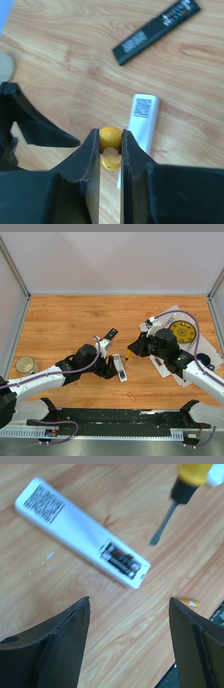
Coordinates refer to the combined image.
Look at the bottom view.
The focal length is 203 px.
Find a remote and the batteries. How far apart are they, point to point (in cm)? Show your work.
Remote: at (69, 524), depth ≈ 19.8 cm
Batteries: at (120, 559), depth ≈ 22.4 cm
Difference across the image ≈ 5.8 cm
Depth difference = 22.4 − 19.8 = 2.6 cm
Straight-line distance = √(difference across the image² + depth difference²) = √(5.8² + 2.6²) = 6.4 cm
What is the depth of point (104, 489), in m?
0.235
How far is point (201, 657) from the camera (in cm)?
8.1
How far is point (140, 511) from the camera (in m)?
0.256
